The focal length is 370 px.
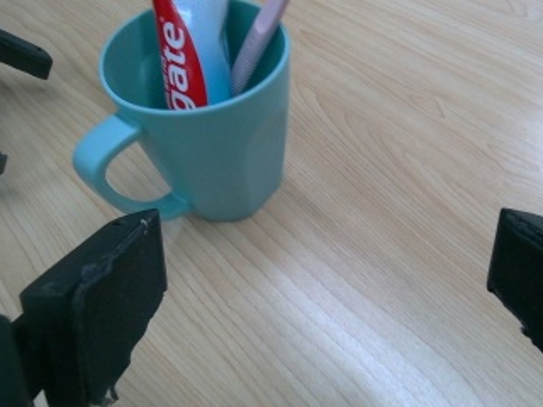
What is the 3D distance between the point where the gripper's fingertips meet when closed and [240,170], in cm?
8.8

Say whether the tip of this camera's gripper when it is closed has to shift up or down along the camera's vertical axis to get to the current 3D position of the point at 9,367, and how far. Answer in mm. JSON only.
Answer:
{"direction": "down", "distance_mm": 17}

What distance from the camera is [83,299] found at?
62 millimetres

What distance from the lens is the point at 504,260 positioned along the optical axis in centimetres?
8.3

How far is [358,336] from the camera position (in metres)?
0.193

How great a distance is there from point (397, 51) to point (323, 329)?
0.248m

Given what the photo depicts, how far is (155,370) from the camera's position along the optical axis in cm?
19.3

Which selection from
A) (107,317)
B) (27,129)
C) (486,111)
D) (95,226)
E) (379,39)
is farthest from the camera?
(379,39)

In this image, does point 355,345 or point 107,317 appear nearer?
point 107,317

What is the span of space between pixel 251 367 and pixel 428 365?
0.296ft

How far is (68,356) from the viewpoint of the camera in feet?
0.205

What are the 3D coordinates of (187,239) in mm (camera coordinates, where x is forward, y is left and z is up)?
(233, 52, -23)

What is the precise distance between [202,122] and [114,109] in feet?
0.593

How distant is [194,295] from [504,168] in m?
0.220

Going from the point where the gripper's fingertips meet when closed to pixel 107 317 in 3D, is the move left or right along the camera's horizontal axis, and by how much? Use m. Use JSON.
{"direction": "left", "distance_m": 0.046}

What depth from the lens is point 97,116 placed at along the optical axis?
11.71 inches

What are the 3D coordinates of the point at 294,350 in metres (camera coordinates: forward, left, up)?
(0.193, -0.012, -0.077)

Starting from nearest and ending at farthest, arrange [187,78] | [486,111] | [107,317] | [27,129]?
[107,317] < [187,78] < [486,111] < [27,129]

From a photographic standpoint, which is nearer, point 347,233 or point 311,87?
point 347,233

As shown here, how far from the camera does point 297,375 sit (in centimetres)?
18.6

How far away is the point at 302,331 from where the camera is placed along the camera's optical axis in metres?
0.197

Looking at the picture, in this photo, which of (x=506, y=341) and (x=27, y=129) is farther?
(x=27, y=129)

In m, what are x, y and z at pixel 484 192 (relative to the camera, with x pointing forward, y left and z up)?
(0.234, -0.141, 0.007)

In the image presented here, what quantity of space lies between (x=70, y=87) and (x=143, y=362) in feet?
0.790

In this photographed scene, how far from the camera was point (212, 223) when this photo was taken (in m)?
0.238

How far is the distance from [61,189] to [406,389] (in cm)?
24.8

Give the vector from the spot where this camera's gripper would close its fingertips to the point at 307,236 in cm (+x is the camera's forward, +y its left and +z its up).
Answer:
(11.6, -0.7, -1.4)
